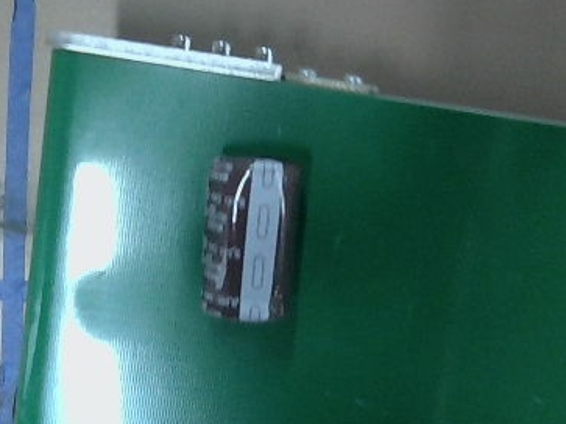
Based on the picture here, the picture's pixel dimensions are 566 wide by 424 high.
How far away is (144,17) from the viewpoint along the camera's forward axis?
1.013 ft

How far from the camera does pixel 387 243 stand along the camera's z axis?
25.7cm

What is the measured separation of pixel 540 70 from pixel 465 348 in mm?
128

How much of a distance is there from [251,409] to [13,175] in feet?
0.497

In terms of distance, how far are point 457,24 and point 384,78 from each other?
0.121 feet

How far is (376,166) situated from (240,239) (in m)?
0.053

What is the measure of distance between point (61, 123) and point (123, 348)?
84 millimetres

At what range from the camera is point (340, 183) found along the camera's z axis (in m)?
0.253

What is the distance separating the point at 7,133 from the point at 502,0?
220 mm

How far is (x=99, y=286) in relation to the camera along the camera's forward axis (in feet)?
0.838

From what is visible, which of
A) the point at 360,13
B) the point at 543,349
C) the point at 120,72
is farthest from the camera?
the point at 360,13

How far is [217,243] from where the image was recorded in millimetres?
245

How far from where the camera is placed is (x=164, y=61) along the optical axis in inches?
9.58

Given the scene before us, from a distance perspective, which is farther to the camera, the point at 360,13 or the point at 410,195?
the point at 360,13

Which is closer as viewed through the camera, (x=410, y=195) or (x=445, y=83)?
(x=410, y=195)

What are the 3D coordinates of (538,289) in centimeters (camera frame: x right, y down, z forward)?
(9.0, 2.7, 26.2)

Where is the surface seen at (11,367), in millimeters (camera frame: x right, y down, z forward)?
(-129, 74, 331)

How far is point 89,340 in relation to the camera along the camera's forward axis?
0.846ft

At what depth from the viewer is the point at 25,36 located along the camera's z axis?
12.14 inches

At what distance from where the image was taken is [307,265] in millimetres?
257

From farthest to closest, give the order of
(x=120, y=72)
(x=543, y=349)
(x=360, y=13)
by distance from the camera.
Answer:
1. (x=360, y=13)
2. (x=543, y=349)
3. (x=120, y=72)

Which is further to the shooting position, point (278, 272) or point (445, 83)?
point (445, 83)

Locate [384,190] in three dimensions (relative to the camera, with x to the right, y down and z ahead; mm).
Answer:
(35, -7, 254)
